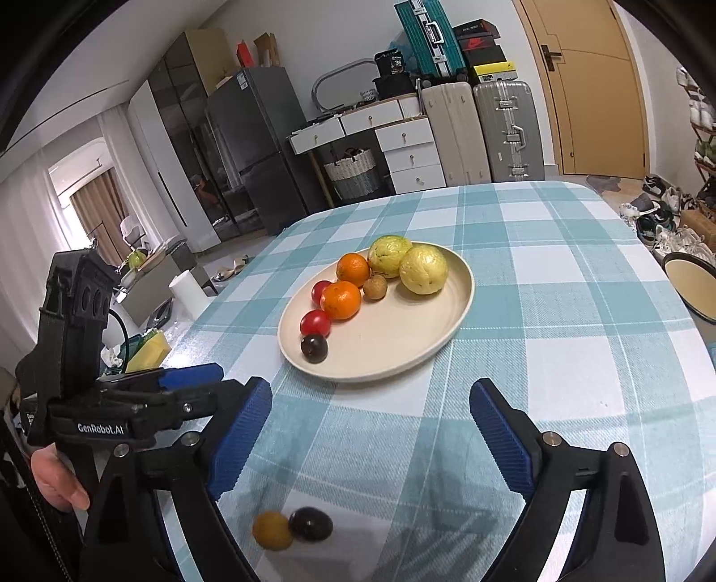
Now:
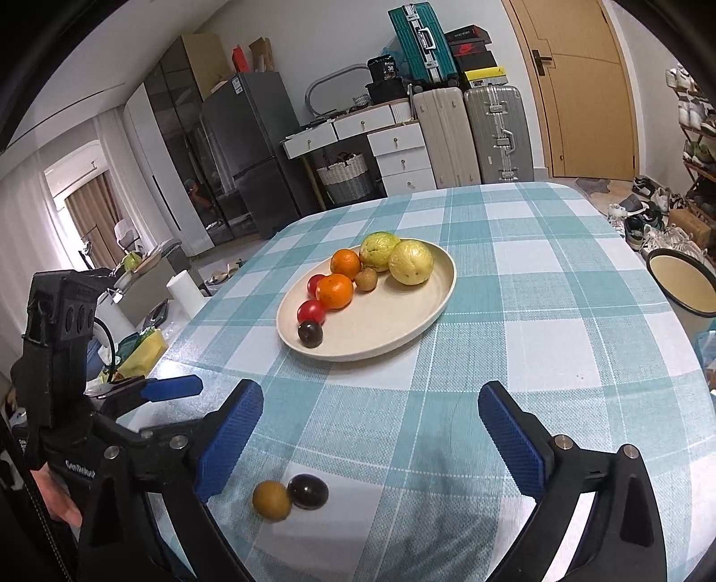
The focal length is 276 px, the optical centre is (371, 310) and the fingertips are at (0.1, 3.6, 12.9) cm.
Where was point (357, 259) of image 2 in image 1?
[366, 265]
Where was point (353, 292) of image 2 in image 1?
[361, 300]
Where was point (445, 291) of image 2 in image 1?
[462, 302]
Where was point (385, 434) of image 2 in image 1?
[394, 464]
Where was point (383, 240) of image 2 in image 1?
[393, 245]
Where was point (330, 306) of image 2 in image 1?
[336, 317]
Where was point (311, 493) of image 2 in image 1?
[314, 527]
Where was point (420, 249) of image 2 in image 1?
[434, 256]
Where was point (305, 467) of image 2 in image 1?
[308, 497]
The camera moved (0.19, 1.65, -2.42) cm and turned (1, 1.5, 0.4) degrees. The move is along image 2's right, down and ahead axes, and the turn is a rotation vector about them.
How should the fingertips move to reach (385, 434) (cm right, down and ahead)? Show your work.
Match in image 1: (394, 464)
Lens distortion: too large to triangulate
Depth ≈ 18.9 cm
Right of the camera ≈ 1.1 cm
Down from the camera ≈ 9.1 cm
Offset = (right, down, depth) - fingertips = (1.1, 9.1, 18.9) - (0.1, 3.6, 12.9) = (1.0, 5.5, 6.0) cm
Would closing now pinch that exact spot? no
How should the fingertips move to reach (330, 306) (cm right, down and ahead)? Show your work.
Match in image 1: (336, 317)
Lens distortion: small
With the camera's turn undone = (336, 317) rotated by (-1, -1.5, -0.4) degrees = (329, 322)
Shift in y = 322 - 306 = 16 px
Pixels from centre = 322 - 310 = 12 px
Depth = (focal length × move down - pixels from centre × move ahead) / shift = (276 × 1.65 - 12 × (-2.42)) / 16 = (455.4 - (-29.04)) / 16 = 484.44 / 16 = 30.3 cm
Right of the camera = (x - centre x) × depth / focal length = (330 - 371) × 30.3 / 276 = -4.5 cm
Down from the camera = (y - centre y) × depth / focal length = (306 - 310) × 30.3 / 276 = -0.4 cm
Offset = (right, down, depth) - fingertips = (-4.5, -0.4, 30.3) - (0.1, 3.6, 12.9) = (-4.6, -4.0, 17.4) cm
Would closing now pinch that exact spot? no
